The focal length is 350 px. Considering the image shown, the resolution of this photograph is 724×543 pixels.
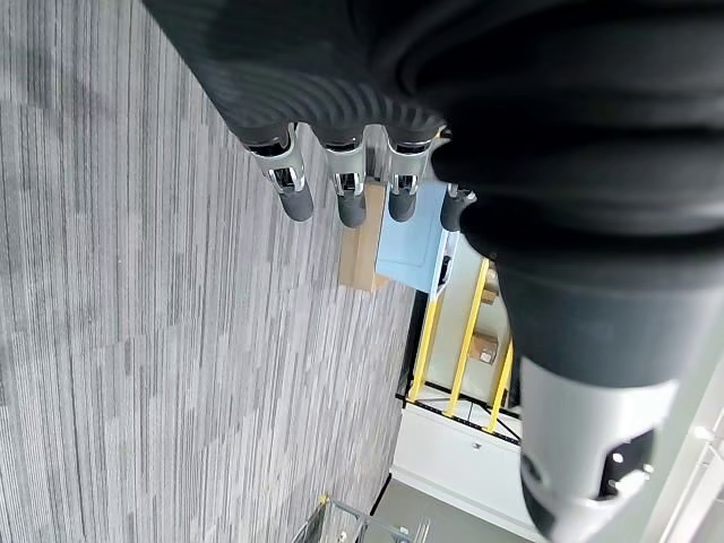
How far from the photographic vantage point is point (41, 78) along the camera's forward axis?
46.8 centimetres

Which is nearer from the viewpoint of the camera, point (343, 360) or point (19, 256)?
point (19, 256)

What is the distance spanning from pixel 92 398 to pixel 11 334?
0.188m

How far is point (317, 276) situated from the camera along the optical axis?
1282 millimetres

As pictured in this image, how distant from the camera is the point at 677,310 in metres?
0.050

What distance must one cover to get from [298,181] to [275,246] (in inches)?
35.31

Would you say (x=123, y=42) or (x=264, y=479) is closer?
(x=123, y=42)

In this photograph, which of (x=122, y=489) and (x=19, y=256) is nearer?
(x=19, y=256)

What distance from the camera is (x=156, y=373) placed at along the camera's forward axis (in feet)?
2.504

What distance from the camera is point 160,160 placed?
2.135 ft

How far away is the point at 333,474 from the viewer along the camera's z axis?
1.925 meters

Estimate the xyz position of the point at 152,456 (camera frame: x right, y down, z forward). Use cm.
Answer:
(-49.4, 37.5, 80.3)

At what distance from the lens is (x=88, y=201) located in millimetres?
568

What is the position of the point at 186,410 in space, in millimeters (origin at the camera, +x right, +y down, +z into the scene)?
(-446, 289, 859)

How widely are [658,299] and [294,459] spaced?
159.4 centimetres

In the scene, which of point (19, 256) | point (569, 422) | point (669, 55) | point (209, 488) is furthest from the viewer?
point (209, 488)

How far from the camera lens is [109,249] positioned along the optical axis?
615mm

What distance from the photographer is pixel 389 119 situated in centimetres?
9.8

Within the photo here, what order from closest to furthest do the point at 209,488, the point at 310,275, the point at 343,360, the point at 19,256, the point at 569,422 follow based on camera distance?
the point at 569,422 → the point at 19,256 → the point at 209,488 → the point at 310,275 → the point at 343,360

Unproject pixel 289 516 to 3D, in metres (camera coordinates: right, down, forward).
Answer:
(-0.348, 0.970, 1.522)

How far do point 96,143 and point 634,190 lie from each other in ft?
2.363

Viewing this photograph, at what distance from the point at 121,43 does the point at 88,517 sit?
0.857 metres

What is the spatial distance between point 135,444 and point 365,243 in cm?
93.5
